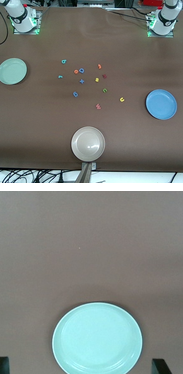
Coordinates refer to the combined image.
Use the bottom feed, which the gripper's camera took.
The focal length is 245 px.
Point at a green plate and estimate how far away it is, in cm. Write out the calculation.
Pixel: (98, 342)
Endpoints: (52, 342), (142, 342)
Apparent size = 142 - 52 = 90 px
Real size: about 20.0 cm
Depth = focal length * real size / apparent size = 245 * 20.0 / 90 = 54.4 cm
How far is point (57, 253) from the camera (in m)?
0.509
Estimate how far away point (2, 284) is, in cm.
52.2
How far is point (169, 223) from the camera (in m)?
0.500
